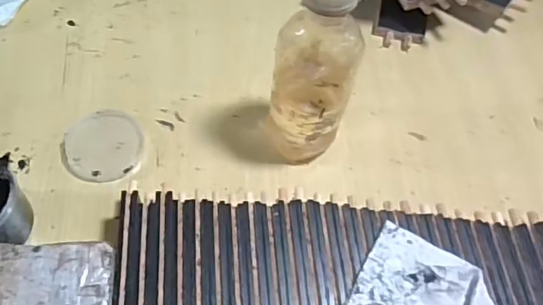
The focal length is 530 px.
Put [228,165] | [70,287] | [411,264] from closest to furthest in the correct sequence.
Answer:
[70,287] < [411,264] < [228,165]

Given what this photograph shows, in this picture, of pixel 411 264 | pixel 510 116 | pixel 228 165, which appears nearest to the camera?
pixel 411 264

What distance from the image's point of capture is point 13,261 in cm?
40.6

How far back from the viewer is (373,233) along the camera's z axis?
1.521 feet

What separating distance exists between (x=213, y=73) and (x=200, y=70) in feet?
0.053

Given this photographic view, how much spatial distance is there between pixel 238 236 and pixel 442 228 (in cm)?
17.3

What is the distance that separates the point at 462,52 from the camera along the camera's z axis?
2.143 feet

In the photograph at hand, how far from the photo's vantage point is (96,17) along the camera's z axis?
0.634m

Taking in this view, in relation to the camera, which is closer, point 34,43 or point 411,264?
point 411,264

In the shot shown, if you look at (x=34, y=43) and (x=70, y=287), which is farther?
(x=34, y=43)

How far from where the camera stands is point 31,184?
1.673ft

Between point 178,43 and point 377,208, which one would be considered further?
point 178,43

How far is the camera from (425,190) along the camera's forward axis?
0.557 meters

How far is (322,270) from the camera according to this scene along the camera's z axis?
0.447 meters

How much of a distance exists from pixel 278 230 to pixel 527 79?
0.361 meters

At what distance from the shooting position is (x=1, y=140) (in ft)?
1.730

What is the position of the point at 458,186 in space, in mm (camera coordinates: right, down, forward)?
(181, 33, 563)

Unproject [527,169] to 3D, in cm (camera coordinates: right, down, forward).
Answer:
(25.0, 1.6, 57.6)

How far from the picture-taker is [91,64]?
596 millimetres

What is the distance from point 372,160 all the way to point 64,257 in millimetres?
321

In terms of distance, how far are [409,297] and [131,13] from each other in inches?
17.66

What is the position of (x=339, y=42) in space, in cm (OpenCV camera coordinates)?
(5.2, -8.7, 42.9)

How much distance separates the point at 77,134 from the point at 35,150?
4.7cm
